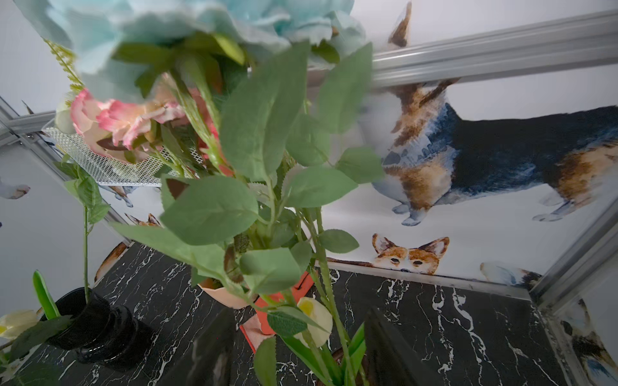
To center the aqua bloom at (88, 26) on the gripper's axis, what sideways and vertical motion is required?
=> Left by 2.2 inches, up by 3.9 inches.
